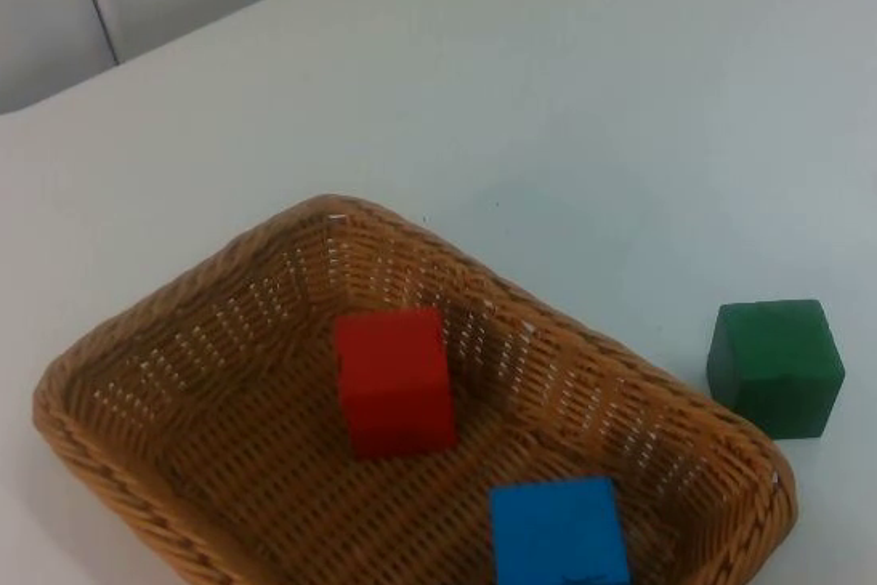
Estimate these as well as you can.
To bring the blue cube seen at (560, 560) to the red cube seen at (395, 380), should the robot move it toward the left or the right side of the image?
left
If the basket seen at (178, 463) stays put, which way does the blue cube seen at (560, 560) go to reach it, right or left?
left
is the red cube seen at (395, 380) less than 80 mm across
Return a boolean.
true
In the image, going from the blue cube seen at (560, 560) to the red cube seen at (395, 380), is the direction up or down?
up
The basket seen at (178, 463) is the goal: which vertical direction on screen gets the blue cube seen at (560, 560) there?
up
